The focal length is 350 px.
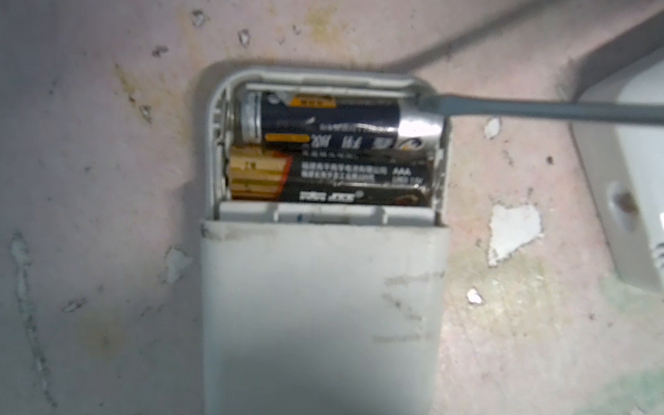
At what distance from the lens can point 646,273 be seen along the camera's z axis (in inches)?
3.55

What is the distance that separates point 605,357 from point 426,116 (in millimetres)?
85

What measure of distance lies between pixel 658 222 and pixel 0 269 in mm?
154

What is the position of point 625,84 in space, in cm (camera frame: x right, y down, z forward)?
(6.5, -2.5, 8.6)

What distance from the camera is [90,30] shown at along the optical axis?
0.081 meters

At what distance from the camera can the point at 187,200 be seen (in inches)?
3.37

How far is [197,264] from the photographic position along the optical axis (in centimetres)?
8.7

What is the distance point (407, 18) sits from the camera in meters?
0.090

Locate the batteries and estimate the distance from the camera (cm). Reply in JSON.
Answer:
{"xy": [335, 175], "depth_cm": 7.5}

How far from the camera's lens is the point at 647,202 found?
0.274 feet

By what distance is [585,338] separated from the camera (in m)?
0.100

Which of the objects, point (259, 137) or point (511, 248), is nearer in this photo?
point (259, 137)

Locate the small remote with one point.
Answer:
(322, 338)

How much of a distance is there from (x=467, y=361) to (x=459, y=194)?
0.043 m

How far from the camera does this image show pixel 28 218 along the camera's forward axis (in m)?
0.082

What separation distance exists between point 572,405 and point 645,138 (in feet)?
0.230

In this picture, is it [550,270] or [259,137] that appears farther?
[550,270]

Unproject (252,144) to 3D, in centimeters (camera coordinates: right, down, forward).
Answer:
(-1.7, -1.2, 7.4)
